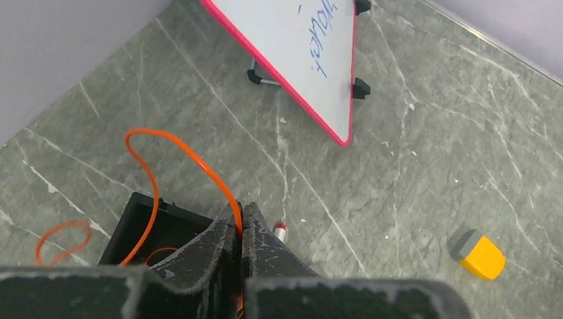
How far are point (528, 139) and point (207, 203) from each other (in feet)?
1.558

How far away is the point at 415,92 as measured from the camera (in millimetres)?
553

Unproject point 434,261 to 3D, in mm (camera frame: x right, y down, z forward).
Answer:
(190, 128, 459)

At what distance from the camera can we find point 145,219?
372 mm

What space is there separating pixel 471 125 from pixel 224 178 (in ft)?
1.210

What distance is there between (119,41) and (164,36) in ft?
0.212

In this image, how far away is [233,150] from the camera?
47.5cm

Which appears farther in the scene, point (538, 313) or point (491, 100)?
point (491, 100)

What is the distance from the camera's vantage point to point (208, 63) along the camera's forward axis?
20.47 inches

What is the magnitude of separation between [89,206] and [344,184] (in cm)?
32.1

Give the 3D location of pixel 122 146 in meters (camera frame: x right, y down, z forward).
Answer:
(-0.207, -0.017, 0.454)

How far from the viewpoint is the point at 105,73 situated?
0.490 metres

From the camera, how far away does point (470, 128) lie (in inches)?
21.36

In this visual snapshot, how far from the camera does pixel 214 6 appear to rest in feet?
0.857

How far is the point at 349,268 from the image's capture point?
0.440 meters

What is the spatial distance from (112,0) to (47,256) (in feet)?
1.067

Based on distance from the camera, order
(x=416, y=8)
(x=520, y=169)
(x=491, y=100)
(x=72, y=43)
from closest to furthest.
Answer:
(x=72, y=43), (x=520, y=169), (x=491, y=100), (x=416, y=8)

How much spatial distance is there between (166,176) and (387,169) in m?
0.293

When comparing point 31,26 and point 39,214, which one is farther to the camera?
point 39,214

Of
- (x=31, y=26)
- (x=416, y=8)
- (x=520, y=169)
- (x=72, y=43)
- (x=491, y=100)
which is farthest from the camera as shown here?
(x=416, y=8)

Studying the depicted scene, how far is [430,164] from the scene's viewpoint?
51.0 cm

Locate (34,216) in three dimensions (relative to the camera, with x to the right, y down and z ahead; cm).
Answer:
(-29.4, 6.8, 40.6)

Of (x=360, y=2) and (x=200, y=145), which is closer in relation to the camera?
(x=200, y=145)
